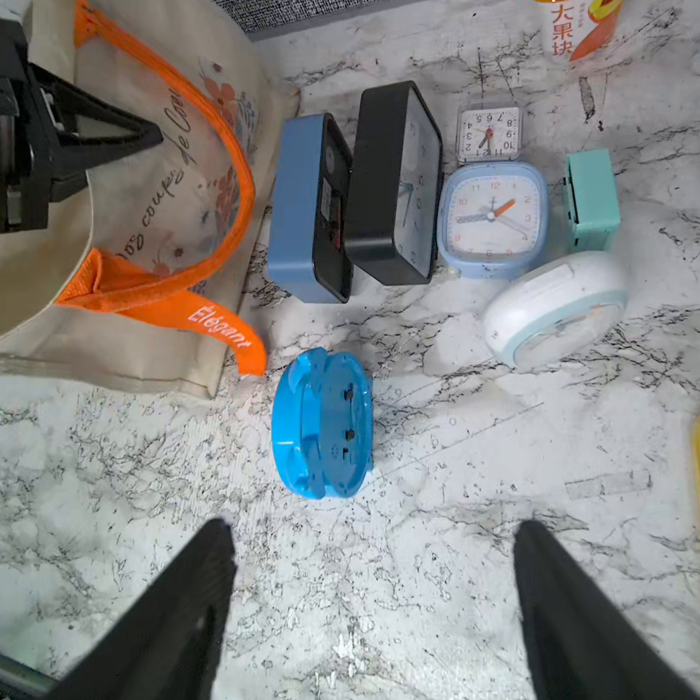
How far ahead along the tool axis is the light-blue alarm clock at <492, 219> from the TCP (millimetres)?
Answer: 316 mm ahead.
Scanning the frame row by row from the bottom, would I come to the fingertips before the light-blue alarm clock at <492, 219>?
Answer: Yes.
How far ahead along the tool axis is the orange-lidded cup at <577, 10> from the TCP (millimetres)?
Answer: 368 mm ahead.
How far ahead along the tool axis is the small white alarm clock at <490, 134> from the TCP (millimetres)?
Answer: 376 mm ahead.
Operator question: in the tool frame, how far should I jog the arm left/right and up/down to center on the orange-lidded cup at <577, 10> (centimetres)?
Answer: The in-plane displacement from the gripper axis to the orange-lidded cup at <577, 10> amounts to 16.4 cm right and 11.9 cm up.
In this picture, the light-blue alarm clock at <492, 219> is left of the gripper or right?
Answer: Hmm, right.
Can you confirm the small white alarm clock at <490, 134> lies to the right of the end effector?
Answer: Yes.
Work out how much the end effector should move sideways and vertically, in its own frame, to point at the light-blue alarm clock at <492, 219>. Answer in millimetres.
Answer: The gripper should go 99 mm right and 31 mm down.
